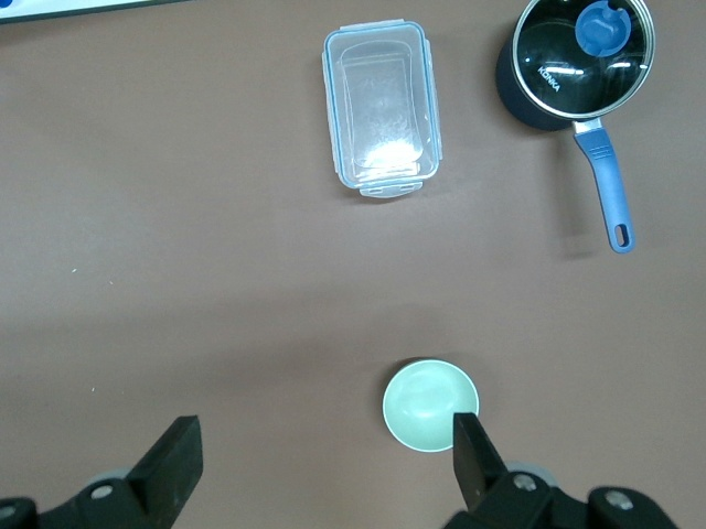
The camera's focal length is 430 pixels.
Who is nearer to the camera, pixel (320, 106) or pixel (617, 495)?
pixel (617, 495)

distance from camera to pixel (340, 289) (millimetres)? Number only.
635

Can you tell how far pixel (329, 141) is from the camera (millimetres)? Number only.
618

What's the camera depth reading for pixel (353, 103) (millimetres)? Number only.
568

